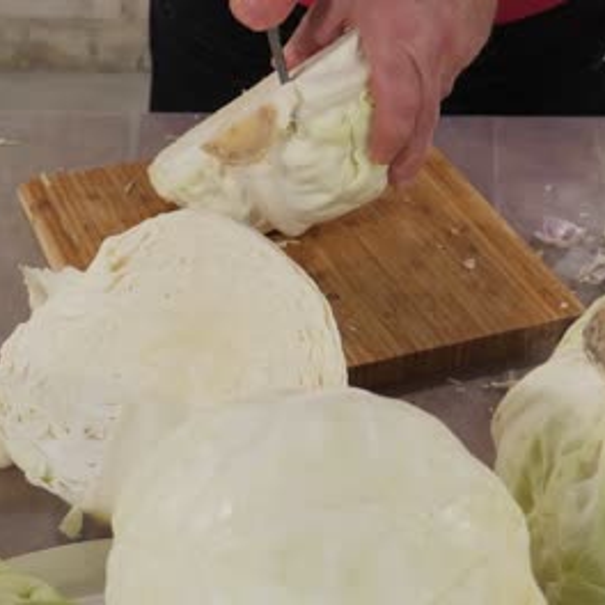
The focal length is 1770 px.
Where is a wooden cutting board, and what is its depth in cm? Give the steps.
Position in the image: (363, 266)
Edge pixels: (19, 193), (578, 312)
Apparent size = √((578 - 19)² + (312 - 193)²) = 572 px
Actual size ≈ 42.6 cm
Distance = focal length · actual size / apparent size = 1770 · 42.6 / 572 = 131.8 cm
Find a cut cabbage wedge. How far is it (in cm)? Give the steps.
Position in the image: (283, 150)
Edge pixels: (170, 200), (370, 108)
Apparent size = √((370 - 170)² + (200 - 108)²) = 220 px
Actual size ≈ 15.6 cm
Distance = focal length · actual size / apparent size = 1770 · 15.6 / 220 = 125.5 cm
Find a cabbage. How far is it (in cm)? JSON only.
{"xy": [154, 349], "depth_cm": 98.8}
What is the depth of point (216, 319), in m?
0.994
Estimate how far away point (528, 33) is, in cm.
151.7
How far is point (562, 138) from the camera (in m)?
1.498
